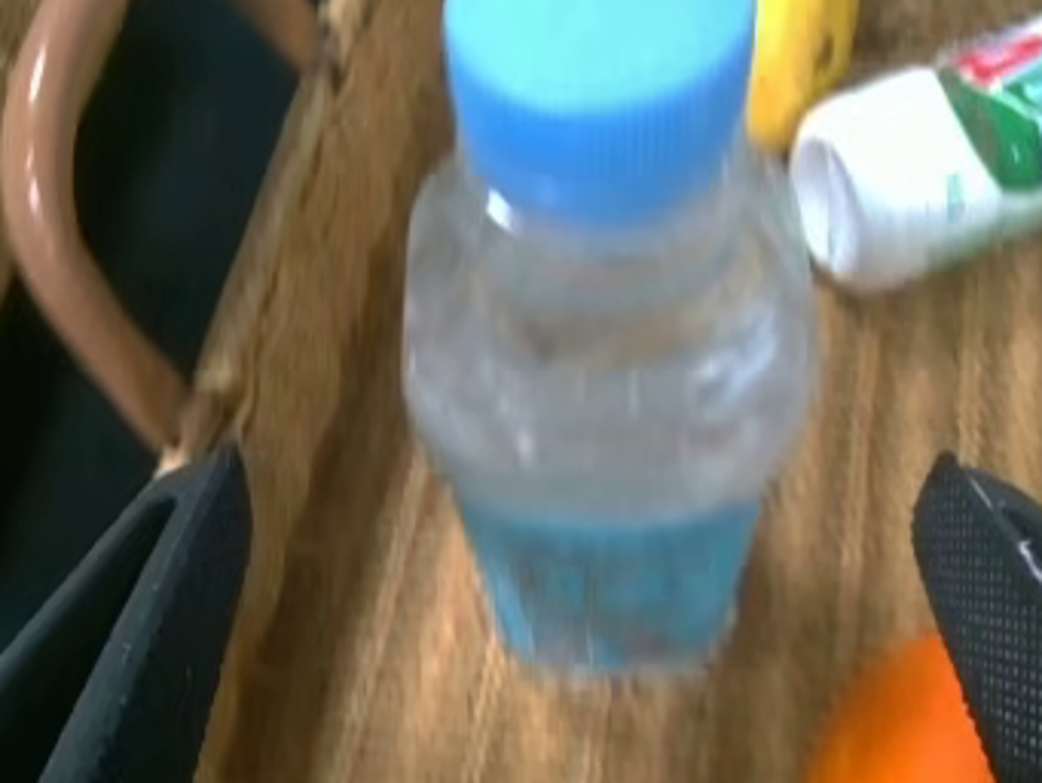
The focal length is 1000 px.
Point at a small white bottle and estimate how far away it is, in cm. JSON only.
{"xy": [973, 148], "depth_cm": 24.0}
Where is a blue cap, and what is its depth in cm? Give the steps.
Position in the image: (597, 65)
Endpoints: (453, 100), (744, 100)
Apparent size = 744 − 453 = 291 px
Actual size ≈ 2.9 cm
Distance = focal length × actual size / apparent size = 1000 × 2.9 / 291 = 10.0 cm
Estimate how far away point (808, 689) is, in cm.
24.5
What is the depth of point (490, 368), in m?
0.129
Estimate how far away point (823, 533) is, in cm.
25.9
